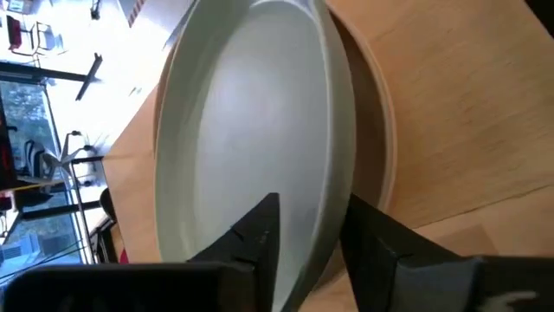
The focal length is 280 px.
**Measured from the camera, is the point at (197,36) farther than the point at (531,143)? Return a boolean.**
True

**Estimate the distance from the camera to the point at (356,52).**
About 140 mm.

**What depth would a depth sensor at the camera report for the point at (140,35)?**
About 2241 mm.

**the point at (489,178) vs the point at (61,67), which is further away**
The point at (61,67).

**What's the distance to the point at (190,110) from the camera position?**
About 215 mm.

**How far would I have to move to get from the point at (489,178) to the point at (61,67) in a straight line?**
About 4398 mm.

